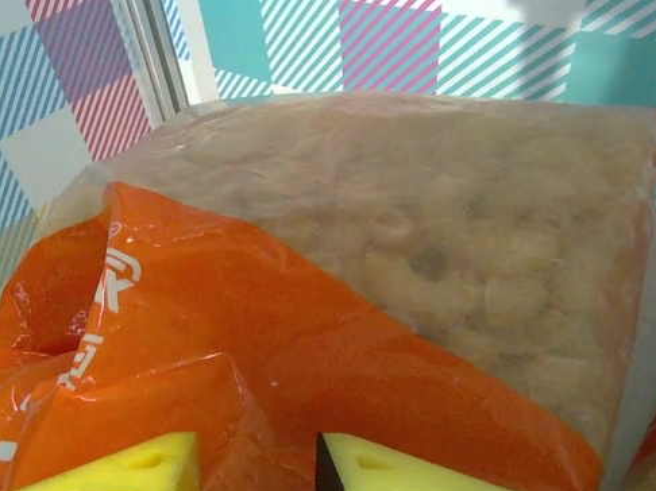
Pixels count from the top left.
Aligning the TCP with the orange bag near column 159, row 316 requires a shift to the left.
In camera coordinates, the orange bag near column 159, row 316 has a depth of four inches.
